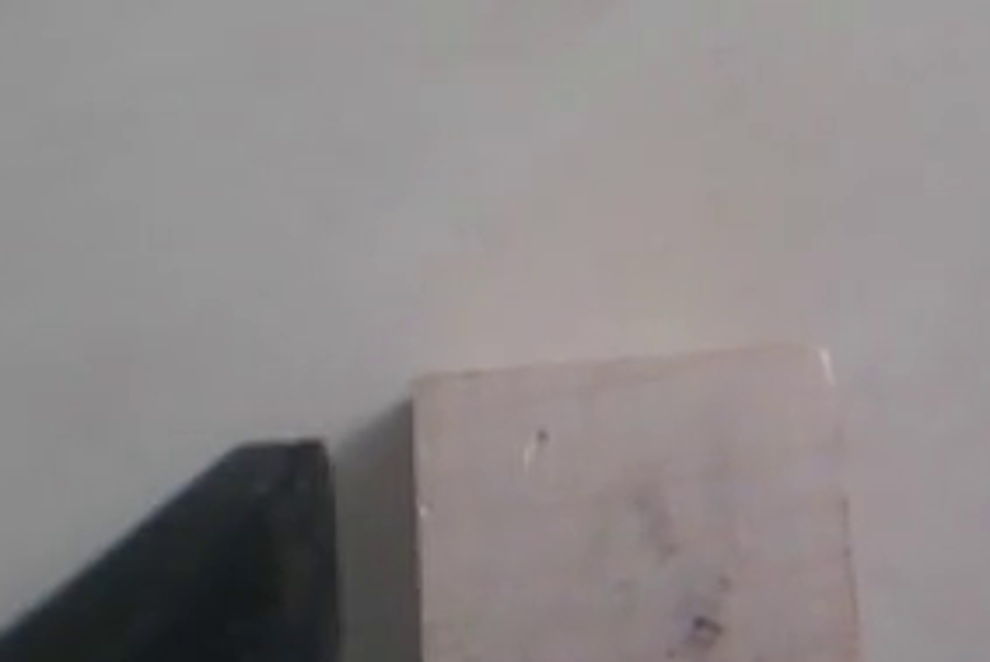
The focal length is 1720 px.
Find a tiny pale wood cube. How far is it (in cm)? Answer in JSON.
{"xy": [634, 520], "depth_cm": 15.6}
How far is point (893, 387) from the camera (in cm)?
20.7
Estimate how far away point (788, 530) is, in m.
0.159
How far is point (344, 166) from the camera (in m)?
0.201
